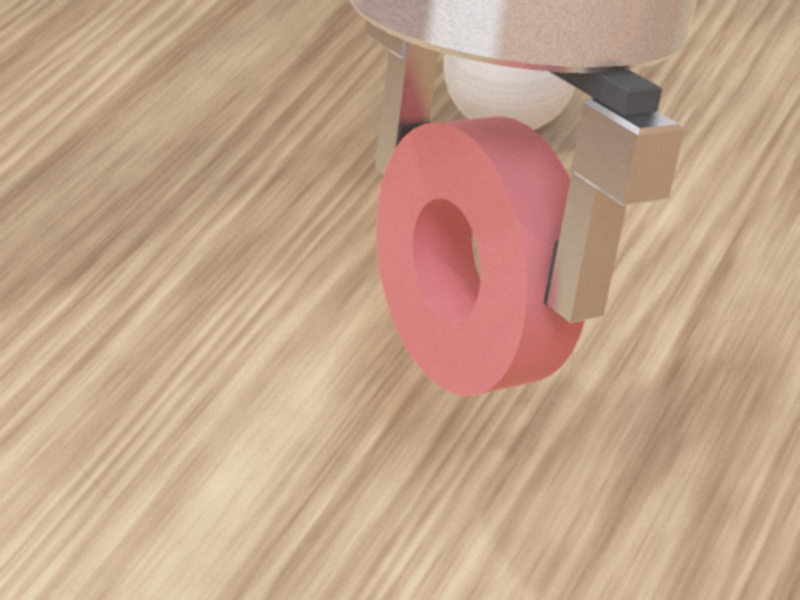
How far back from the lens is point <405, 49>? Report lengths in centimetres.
Its depth is about 37 centimeters.

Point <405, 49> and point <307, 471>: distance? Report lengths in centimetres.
About 16 centimeters apart.

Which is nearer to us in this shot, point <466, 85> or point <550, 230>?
Point <550, 230>, by the look of it.

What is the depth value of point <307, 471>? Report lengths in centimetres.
It's roughly 47 centimeters from the lens.

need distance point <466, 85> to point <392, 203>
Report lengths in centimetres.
Straight line: 19 centimeters.

